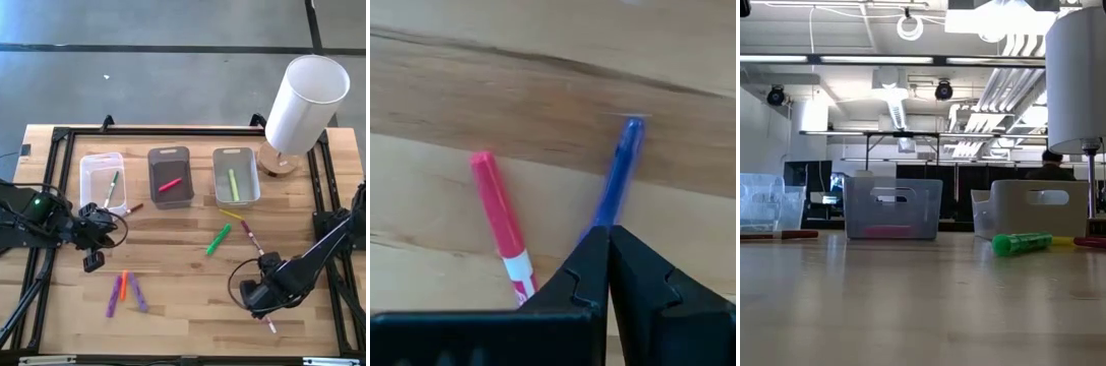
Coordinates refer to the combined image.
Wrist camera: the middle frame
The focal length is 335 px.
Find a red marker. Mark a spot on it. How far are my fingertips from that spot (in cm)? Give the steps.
Where the fingertips would meet: pixel (611, 238), depth ≈ 10.9 cm
Red marker: pixel (495, 218), depth ≈ 14.9 cm
Forward = object depth - fingertip depth = 14.9 - 10.9 = 4.0 cm
Right of the fingertips ≈ -4.8 cm
Down from the fingertips ≈ -0.2 cm
Total distance = √(forward² + right² + down²) = √(4.0² + (-4.8)² + (-0.2)²) = 6.3 cm
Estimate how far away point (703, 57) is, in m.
0.14
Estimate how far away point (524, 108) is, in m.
0.14
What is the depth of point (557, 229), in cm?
15.8
